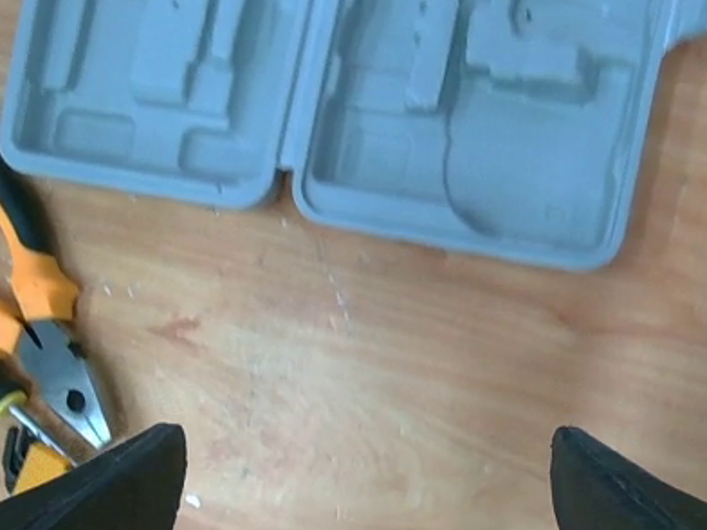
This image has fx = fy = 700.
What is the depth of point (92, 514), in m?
0.106
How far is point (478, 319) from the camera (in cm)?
27.0
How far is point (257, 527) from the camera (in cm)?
28.2
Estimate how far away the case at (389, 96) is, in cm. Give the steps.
Actual span ≈ 24.9 cm
Endpoints: (6, 96), (651, 96)
Span in the image = 651 - 6 = 645 px
Depth = focal length · actual span / span in the image = 700 · 24.9 / 645 = 27.0 cm
